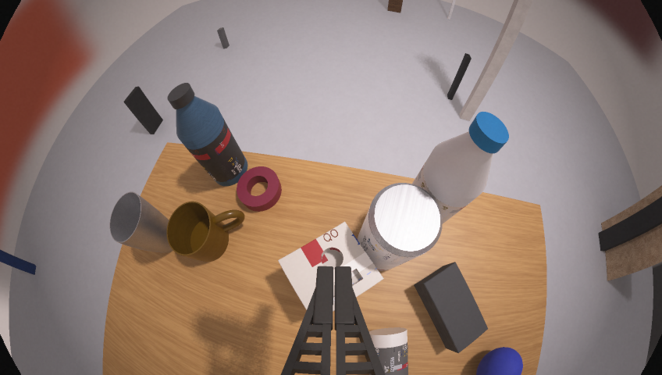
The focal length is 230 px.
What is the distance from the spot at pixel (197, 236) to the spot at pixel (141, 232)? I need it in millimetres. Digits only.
94
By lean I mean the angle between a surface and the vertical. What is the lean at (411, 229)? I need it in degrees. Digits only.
90
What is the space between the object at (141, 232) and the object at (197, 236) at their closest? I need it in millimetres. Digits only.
14
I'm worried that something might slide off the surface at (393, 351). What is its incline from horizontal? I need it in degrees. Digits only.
1
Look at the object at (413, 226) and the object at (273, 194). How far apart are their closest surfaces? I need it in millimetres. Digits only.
123
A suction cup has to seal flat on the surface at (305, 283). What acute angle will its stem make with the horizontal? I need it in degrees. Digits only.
90
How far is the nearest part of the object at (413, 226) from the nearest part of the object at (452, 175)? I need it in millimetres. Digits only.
4
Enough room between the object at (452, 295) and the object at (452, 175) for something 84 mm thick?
No.
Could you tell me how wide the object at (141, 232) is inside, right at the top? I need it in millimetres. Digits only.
67
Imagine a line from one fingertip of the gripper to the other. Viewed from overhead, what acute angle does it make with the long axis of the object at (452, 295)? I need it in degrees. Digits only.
65
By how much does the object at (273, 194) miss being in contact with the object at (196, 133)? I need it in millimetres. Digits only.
9
